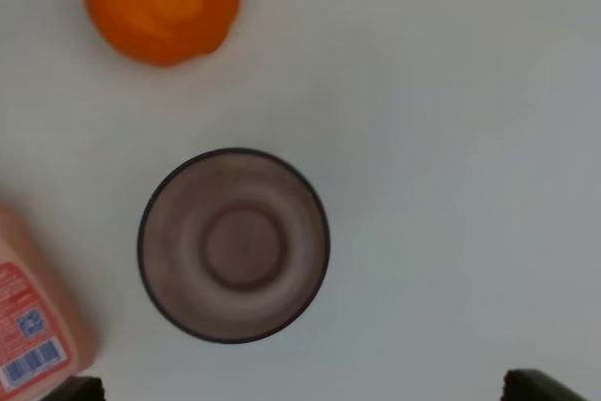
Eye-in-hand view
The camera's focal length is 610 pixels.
### With a gradient filter shading the upper part of the frame, which of the mandarin at pixel <164, 24> or the pink bottle at pixel <13, 322> receives heavier shading?
[a] the pink bottle [b] the mandarin
b

### If the centre marker had to be moved to sit on the mandarin at pixel <164, 24>, should the marker go right or left?
[a] left [b] right
a

### If you scatter-plot the objects' pixel coordinates on matplotlib's default y-up axes without inverting them, which of the pink bottle at pixel <13, 322> or the mandarin at pixel <164, 24> is plotted higher?
[a] the pink bottle [b] the mandarin
a

### Is it wrong to say that the mandarin at pixel <164, 24> sits right of the pink bottle at pixel <13, 322> from the camera's point of view?
[a] no [b] yes
a

